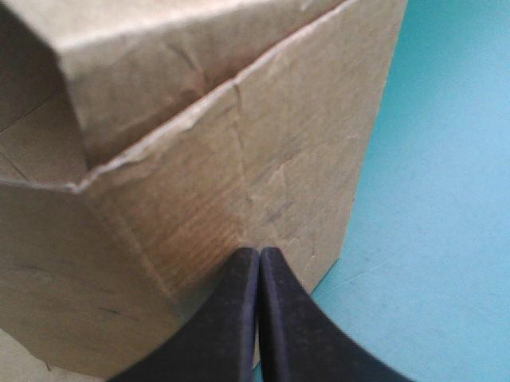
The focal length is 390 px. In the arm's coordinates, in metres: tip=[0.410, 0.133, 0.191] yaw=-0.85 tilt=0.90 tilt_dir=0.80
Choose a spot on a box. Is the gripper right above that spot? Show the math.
Box: at (178, 133)
Where the gripper would land: (273, 337)
Error right in the image: about -0.011 m
Error up in the image: about 0.010 m
Image right, in the arm's axes = (cos(yaw), sin(yaw)) = (cos(-0.85), sin(-0.85)) = (0.660, -0.751)
Image up, in the arm's axes = (-sin(yaw), cos(yaw)) = (0.751, 0.660)
Move = error right * image right + error up * image up = -0.011 * (0.660, -0.751) + 0.010 * (0.751, 0.660) = (0.000, 0.015) m
Target = tip + move = (0.410, 0.133) + (0.000, 0.015) = (0.410, 0.148) m
Length of the move = sqrt(0.000^2 + 0.015^2) = 0.015 m
Lined up (within 0.02 m)? 0.015 < 0.02, so yes
